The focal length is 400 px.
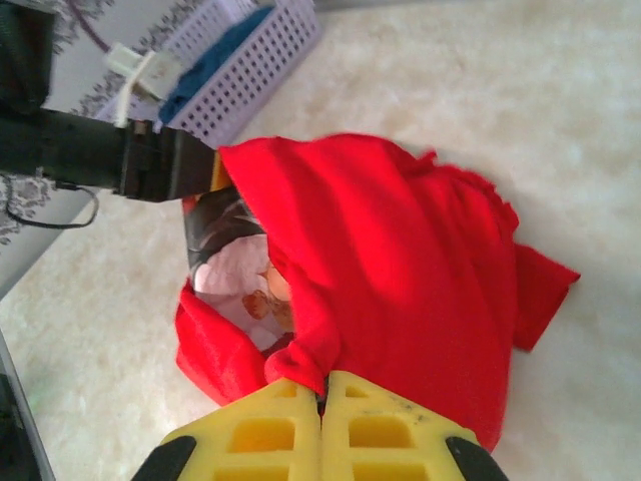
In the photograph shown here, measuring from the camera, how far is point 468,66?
1.390 feet

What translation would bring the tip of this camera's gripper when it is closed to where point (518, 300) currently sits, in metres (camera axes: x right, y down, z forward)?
(0.132, 0.002, 0.171)

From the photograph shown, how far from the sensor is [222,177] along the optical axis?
1.149 ft

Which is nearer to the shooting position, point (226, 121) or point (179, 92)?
point (226, 121)

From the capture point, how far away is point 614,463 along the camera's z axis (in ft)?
0.683

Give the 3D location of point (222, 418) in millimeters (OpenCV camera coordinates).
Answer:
(-17, 31, 70)

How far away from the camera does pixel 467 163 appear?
356mm

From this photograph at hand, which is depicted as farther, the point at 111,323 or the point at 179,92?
the point at 179,92

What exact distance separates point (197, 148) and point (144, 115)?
43.8 cm

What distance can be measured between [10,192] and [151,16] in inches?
15.31

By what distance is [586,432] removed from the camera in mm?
220

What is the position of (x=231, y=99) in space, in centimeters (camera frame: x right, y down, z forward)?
(-12.2, -19.9, 53.9)

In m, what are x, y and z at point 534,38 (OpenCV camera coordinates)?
(0.220, -0.212, 0.401)

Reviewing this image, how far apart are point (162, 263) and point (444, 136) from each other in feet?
1.172

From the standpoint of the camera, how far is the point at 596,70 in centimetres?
34.5

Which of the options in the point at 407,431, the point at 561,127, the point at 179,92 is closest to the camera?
the point at 407,431

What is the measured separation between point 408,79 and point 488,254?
28.7 cm

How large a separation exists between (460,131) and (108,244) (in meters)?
0.498

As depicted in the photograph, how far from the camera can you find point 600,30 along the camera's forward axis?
0.367 meters

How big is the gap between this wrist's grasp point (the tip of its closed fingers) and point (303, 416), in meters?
0.024

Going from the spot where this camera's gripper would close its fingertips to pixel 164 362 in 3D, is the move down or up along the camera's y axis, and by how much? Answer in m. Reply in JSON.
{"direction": "down", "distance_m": 0.083}

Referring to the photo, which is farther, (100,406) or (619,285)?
(100,406)

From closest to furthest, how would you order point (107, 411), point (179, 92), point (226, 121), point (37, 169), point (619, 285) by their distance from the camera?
point (619, 285) → point (37, 169) → point (107, 411) → point (226, 121) → point (179, 92)

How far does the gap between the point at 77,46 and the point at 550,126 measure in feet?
2.314

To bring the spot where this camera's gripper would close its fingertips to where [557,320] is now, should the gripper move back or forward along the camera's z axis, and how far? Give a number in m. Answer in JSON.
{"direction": "forward", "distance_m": 0.163}

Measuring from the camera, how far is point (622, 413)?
217 millimetres

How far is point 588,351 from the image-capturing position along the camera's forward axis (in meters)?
0.240
